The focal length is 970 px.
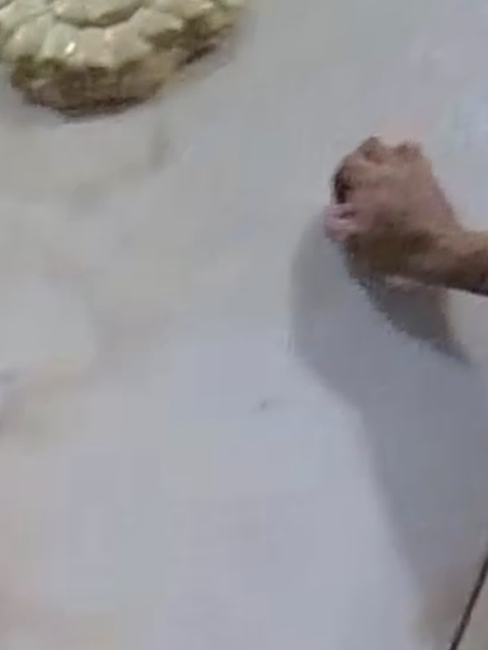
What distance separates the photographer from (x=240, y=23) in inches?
33.65

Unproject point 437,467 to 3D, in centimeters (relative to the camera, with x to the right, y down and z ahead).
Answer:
(12.6, 9.5, 64.4)

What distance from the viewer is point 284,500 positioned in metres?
0.64

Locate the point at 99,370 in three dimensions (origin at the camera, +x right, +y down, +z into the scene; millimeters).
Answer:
(-102, 32, 683)

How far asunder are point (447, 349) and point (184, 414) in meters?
0.18

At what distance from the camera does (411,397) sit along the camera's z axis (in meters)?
0.66

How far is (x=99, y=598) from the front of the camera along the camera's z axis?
0.60 m

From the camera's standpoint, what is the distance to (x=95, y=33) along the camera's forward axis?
2.727 feet

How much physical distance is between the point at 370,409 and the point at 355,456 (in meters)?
0.03

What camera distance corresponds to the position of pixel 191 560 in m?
0.62

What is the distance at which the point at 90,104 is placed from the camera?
0.82 metres

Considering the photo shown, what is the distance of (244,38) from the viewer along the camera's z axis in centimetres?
85.2

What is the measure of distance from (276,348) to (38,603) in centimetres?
23.7

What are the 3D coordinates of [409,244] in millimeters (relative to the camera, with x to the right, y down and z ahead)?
(112, -54, 684)

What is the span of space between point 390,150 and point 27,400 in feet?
1.07

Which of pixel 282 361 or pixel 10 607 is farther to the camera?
pixel 282 361

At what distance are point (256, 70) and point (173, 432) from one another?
35.7cm

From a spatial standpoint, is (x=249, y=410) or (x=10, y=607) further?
(x=249, y=410)

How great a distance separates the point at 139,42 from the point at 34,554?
441 mm

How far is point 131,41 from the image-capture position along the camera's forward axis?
826 mm
